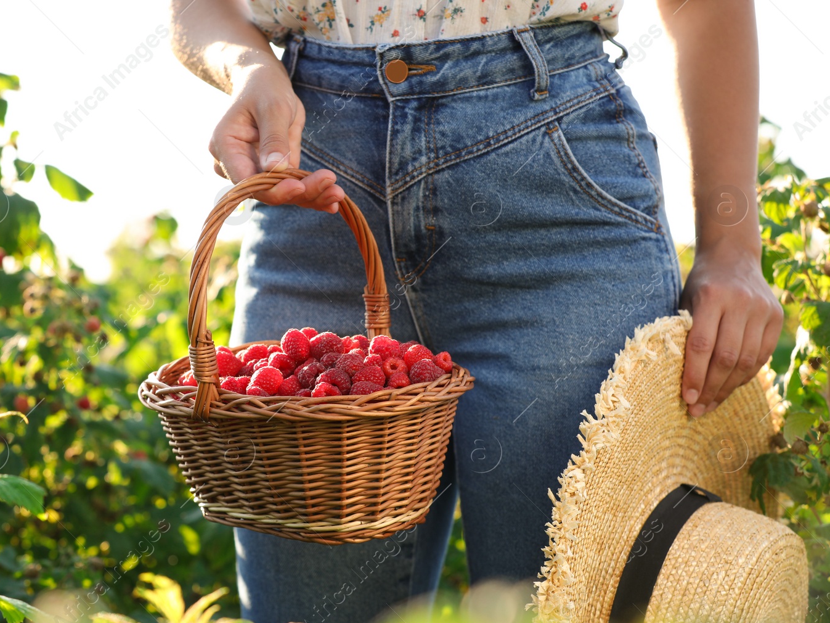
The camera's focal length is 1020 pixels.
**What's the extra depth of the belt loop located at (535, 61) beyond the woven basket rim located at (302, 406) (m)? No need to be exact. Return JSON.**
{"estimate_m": 0.11}

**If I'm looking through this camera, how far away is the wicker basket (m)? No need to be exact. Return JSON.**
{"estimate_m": 0.73}

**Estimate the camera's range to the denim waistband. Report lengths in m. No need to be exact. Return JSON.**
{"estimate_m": 0.83}

